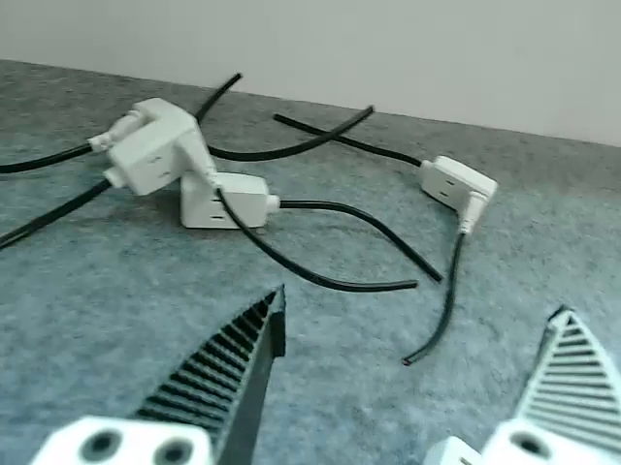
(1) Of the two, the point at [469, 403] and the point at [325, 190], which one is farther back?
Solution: The point at [325, 190]
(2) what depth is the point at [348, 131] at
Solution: 39.7cm
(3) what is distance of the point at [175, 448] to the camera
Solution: 6.6cm
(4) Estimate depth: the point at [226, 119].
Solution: 36.2cm
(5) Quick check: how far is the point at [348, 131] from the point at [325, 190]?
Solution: 10.1cm
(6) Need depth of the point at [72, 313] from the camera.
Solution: 20.0cm
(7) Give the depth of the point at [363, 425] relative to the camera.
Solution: 19.3cm
